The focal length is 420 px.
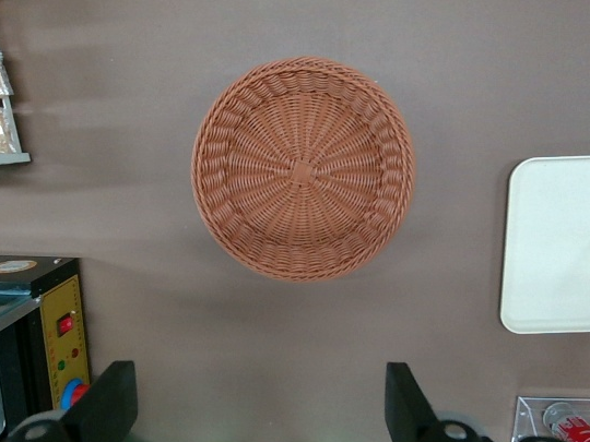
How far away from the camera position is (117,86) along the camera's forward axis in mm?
602

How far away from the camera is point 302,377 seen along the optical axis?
67.8 centimetres

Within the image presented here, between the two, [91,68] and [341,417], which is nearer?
[91,68]

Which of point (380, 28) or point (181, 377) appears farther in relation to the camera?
point (181, 377)

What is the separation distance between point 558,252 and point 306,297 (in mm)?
378

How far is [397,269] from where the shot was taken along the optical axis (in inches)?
25.00

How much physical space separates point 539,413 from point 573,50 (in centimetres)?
54.4

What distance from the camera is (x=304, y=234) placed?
61.6 cm

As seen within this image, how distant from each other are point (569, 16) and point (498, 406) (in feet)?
1.900

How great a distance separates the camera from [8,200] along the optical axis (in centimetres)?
64.3

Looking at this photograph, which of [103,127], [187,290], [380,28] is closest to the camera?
[380,28]

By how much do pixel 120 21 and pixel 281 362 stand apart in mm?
555

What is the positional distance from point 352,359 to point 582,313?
356 mm

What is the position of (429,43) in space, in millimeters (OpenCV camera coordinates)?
(181, -238, 572)

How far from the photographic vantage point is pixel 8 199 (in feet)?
2.110

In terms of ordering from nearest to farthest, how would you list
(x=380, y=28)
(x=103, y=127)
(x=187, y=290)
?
(x=380, y=28) → (x=103, y=127) → (x=187, y=290)

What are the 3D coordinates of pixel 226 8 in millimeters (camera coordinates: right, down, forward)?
(-92, -286, 576)

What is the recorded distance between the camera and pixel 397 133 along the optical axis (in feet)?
1.768

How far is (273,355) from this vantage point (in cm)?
67.3

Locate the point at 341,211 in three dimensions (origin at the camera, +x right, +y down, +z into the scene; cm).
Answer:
(6.6, -1.4, 60.5)

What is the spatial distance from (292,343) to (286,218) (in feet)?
0.671

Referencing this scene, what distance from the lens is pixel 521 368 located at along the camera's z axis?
0.657 metres

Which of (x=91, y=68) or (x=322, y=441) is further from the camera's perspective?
(x=322, y=441)
